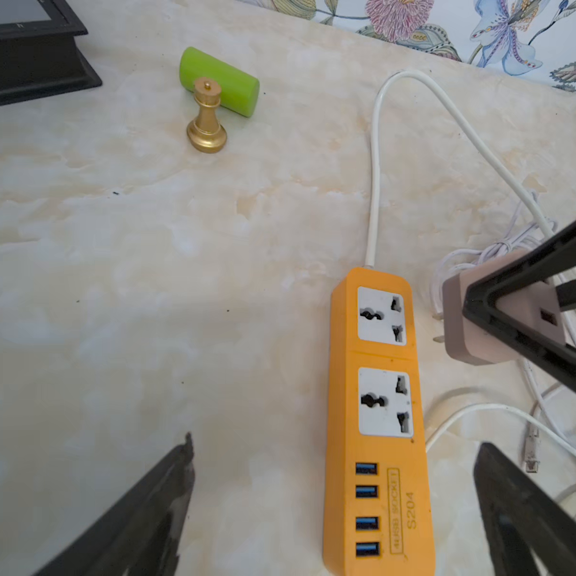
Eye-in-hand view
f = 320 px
remaining stroke from the jaw tips to the lime-green cylinder = 234 millimetres
TCP correction for the orange power strip = right by 19 millimetres, down by 82 millimetres
forward gripper travel left to the orange power strip = 23 millimetres
offset from gripper axis to the lime-green cylinder = left by 77 millimetres, up by 102 millimetres
